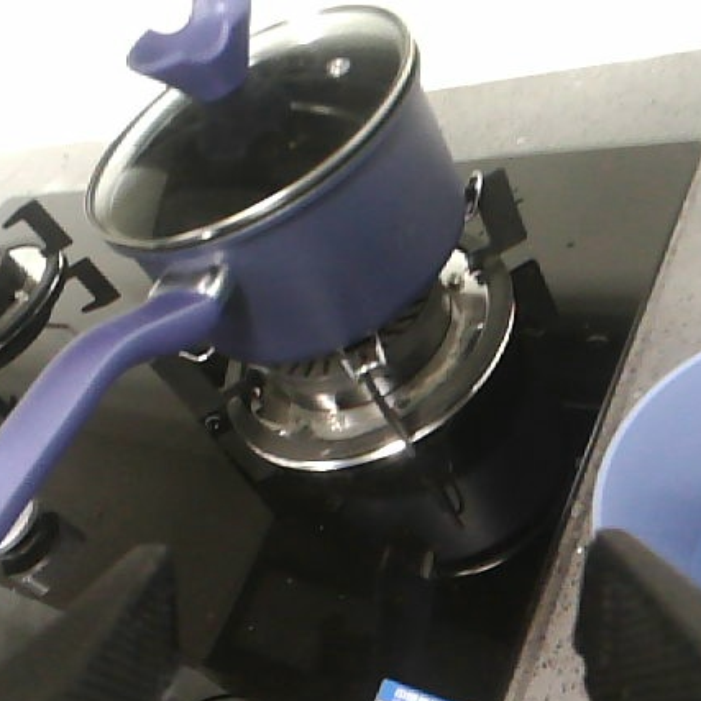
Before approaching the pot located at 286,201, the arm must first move 3.4 centimeters to the left and 2.6 centimeters up.
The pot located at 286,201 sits 30.7 centimeters from the camera.
